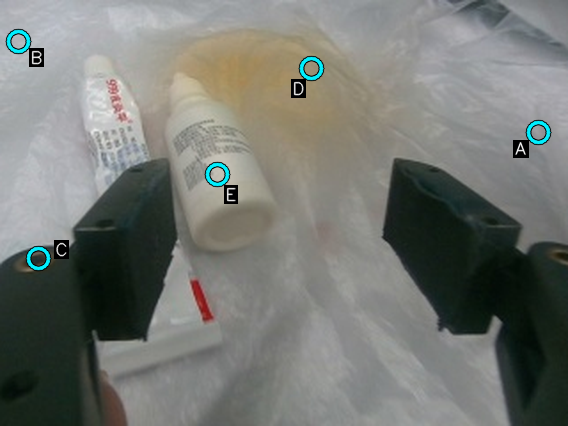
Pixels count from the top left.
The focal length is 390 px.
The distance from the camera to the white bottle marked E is 127 millimetres.
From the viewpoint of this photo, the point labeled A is 210 millimetres away.
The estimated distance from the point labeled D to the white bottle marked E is 102 millimetres.
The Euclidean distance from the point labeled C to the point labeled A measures 234 millimetres.
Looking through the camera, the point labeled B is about 174 millimetres away.
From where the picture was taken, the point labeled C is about 70 millimetres away.
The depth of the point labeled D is 200 millimetres.
